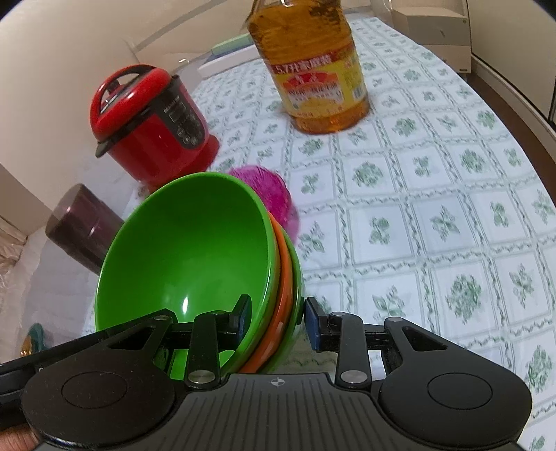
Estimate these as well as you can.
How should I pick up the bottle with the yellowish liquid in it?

Keep it upright and grip it firmly

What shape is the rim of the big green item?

Round, like an oval from here

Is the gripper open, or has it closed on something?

Closed on the green bowl

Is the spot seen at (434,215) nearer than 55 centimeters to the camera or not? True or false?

True.

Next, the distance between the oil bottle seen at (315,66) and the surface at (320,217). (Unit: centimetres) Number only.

24.6

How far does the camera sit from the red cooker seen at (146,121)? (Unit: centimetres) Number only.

38.8

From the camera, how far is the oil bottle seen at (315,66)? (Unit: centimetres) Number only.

34.3

